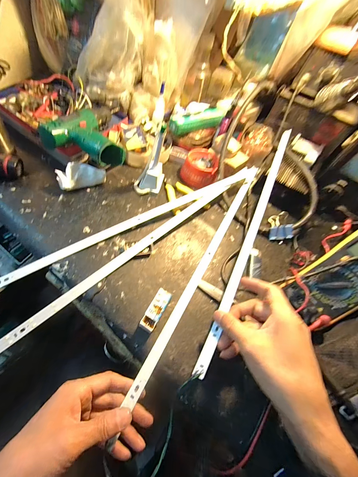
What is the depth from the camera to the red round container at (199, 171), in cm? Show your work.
Opposite edges: (198, 147), (198, 189)
Real size across the line of sight ≈ 9.7 cm
Apparent size = 189 - 147 = 42 px
Focal length ≈ 210 px
Depth = focal length × real size / apparent size = 210 × 9.7 / 42 = 48.5 cm
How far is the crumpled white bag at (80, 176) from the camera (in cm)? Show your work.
Opposite edges: (56, 179), (104, 170)
Real size across the line of sight ≈ 10.1 cm
Apparent size = √((104 - 56)² + (179 - 170)²) = 49 px
Depth = focal length × real size / apparent size = 210 × 10.1 / 49 = 43.3 cm
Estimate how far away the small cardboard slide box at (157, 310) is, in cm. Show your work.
Opposite edges: (166, 290), (144, 329)
Real size across the line of sight ≈ 6.7 cm
Apparent size = √((166 - 144)² + (329 - 290)²) = 45 px
Depth = focal length × real size / apparent size = 210 × 6.7 / 45 = 31.3 cm
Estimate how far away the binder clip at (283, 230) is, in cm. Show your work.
Opposite edges: (282, 211), (282, 242)
Real size across the line of sight ≈ 6.4 cm
Apparent size = 242 - 211 = 31 px
Depth = focal length × real size / apparent size = 210 × 6.4 / 31 = 43.4 cm
